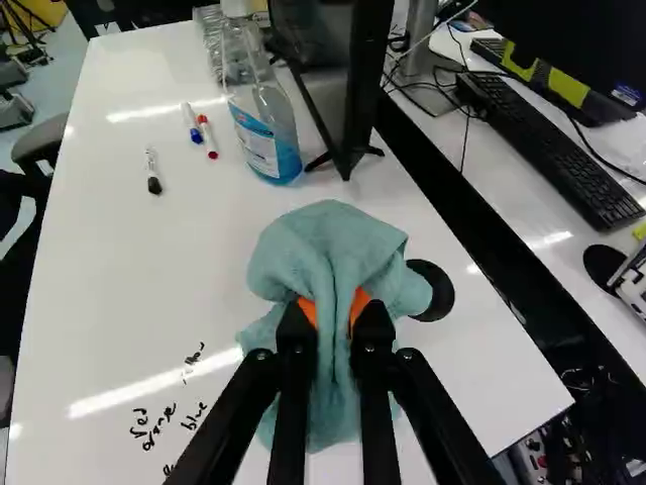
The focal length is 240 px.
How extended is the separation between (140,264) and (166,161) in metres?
0.212

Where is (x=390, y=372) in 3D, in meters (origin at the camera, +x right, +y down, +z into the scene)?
(0.028, 0.059, 0.119)

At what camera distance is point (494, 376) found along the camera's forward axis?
282 mm

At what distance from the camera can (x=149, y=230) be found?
0.365 m

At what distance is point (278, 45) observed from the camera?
580 mm

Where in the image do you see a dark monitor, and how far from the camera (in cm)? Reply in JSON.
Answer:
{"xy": [360, 81], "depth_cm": 25.7}

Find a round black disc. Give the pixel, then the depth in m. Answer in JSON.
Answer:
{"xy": [439, 290], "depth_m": 0.331}

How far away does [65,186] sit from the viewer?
40.4 cm

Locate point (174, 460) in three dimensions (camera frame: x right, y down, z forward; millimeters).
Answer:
(-158, 208, 235)

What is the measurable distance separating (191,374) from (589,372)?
1.230 meters

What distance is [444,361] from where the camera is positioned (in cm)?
28.9

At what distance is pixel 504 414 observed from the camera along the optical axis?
0.263 metres

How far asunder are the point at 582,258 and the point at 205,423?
0.508m

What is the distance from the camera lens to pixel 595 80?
33.8 cm

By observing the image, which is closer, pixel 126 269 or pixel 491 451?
pixel 491 451

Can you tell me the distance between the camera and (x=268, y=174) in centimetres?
39.6

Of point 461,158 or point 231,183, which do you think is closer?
point 231,183

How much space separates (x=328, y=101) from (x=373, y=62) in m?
0.099

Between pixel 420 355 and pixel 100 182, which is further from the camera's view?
pixel 100 182
